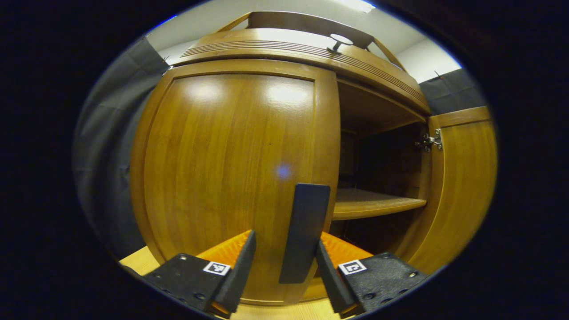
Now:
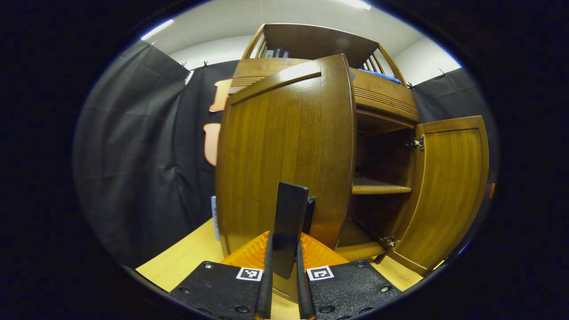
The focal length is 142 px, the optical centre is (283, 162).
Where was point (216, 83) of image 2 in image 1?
hidden
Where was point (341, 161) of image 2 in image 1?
moved
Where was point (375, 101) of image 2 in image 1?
[383, 79]
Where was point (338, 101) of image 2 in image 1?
moved
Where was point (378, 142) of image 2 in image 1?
[374, 145]
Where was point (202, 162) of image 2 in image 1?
hidden
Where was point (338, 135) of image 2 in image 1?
moved
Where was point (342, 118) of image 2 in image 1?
moved
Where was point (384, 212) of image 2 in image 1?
[384, 232]
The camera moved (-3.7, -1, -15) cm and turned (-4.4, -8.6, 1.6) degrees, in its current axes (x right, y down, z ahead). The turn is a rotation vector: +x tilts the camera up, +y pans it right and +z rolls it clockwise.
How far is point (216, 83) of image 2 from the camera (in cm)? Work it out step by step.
In image 1: hidden, so can't triangulate
Depth: about 78.1 cm
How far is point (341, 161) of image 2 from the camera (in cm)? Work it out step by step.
In image 1: it moved, so can't triangulate
Depth: about 12.8 cm
